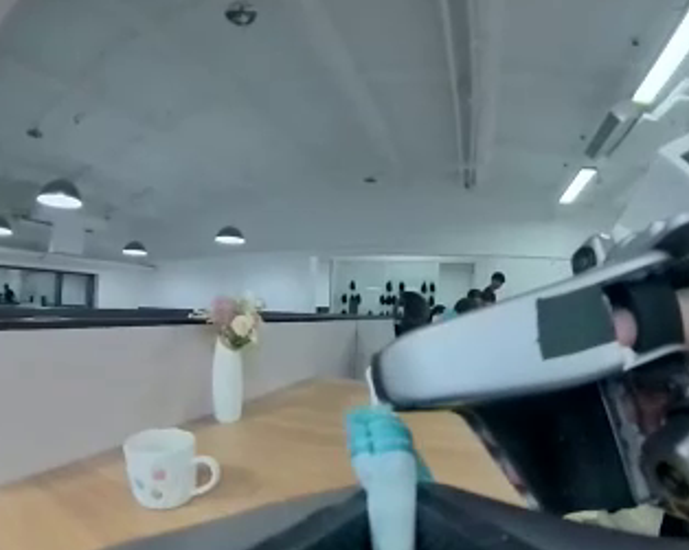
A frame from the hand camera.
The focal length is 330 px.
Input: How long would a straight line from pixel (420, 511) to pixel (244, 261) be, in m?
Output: 6.163 m
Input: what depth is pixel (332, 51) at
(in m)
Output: 2.907 m
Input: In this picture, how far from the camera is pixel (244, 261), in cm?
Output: 596.3 cm
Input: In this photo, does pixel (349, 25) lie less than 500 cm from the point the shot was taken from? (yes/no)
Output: yes
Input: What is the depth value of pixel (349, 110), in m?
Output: 3.790 m
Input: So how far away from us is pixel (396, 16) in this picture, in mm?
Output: 2468 mm
